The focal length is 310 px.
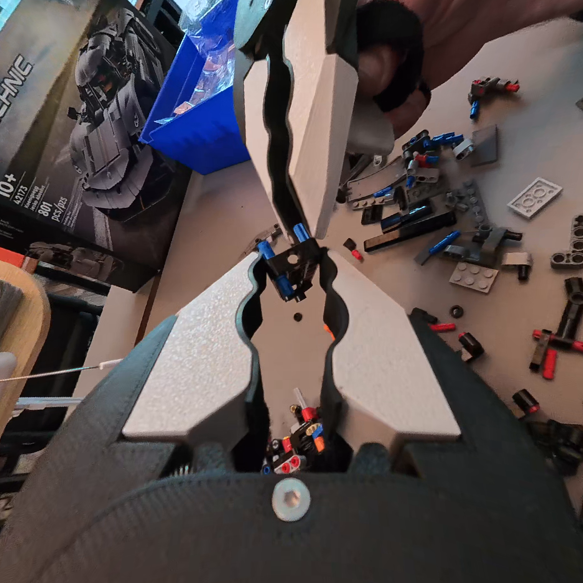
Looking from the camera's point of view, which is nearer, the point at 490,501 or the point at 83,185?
the point at 490,501

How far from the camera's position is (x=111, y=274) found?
458 millimetres

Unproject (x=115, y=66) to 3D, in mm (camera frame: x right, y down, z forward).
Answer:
(-255, -327, 442)

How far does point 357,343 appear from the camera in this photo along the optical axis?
0.084 m

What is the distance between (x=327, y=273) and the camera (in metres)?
0.119

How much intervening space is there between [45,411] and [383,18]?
53.64 inches

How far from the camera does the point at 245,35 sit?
156 millimetres

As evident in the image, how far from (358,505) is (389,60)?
154 mm

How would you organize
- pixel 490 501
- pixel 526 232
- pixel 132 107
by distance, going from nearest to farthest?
pixel 490 501 < pixel 526 232 < pixel 132 107

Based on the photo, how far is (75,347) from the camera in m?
1.113

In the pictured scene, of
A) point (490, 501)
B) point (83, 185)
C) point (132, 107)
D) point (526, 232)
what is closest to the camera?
point (490, 501)

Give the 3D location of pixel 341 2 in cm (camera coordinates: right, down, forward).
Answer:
(1.7, -10.0, 10.4)

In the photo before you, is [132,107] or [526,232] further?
[132,107]

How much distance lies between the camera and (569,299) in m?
0.164

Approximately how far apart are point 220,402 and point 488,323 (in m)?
0.183

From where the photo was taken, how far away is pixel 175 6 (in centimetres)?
234.3

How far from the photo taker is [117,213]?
434 mm

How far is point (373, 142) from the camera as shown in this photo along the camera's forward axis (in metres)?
0.137

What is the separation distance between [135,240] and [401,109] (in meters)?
0.406

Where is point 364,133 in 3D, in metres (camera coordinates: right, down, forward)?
(0.032, -0.070, 0.134)

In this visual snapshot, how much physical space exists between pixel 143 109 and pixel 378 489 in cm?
57.8

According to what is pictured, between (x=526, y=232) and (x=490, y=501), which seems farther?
(x=526, y=232)

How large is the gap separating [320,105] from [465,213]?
0.520 feet
